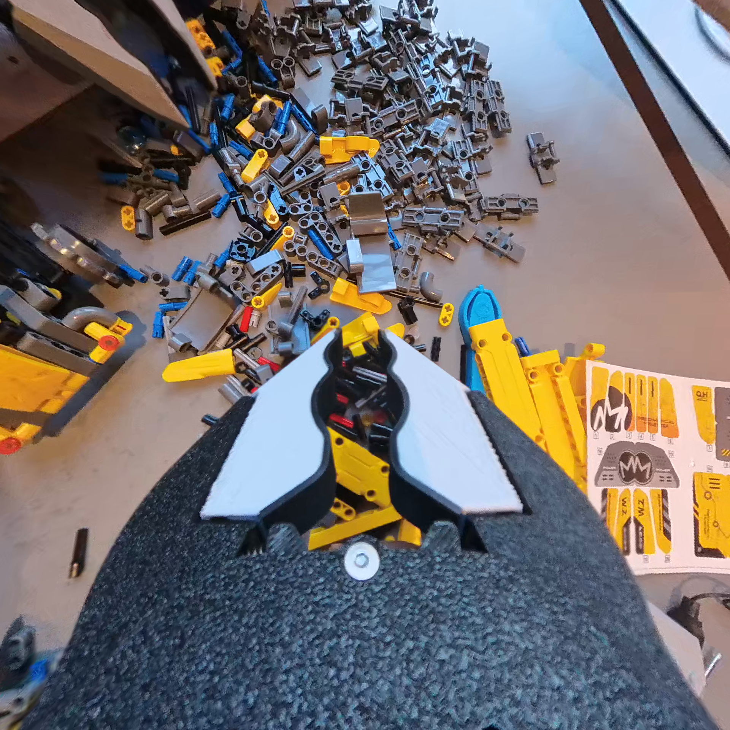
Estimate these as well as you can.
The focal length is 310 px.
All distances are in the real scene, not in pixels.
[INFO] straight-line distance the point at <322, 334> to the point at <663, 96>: 32.4cm.
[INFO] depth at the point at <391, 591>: 4.8cm.
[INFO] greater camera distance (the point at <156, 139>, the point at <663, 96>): The point at <663, 96>.
